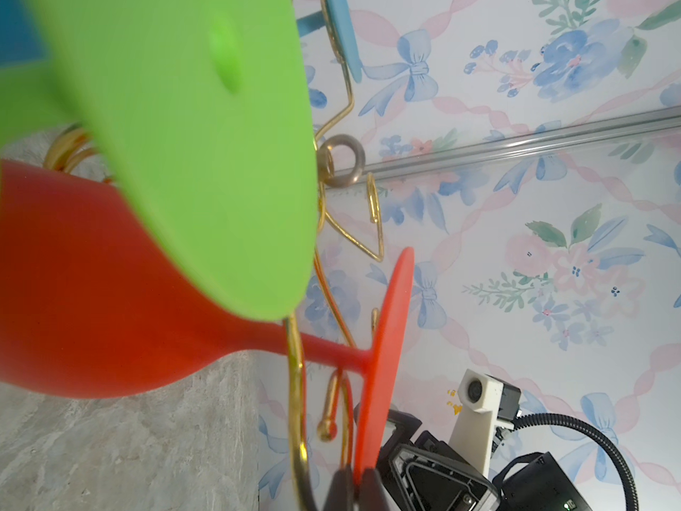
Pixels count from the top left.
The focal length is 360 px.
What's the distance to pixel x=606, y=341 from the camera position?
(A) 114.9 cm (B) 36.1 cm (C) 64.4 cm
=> C
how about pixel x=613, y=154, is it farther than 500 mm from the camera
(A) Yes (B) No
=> A
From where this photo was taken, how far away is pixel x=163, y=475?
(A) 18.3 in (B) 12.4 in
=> A
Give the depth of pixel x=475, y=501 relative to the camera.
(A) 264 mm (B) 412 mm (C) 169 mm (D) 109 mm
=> A
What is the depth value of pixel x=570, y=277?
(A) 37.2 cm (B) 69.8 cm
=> B
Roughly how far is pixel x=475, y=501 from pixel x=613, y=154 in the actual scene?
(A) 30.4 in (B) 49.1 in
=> A
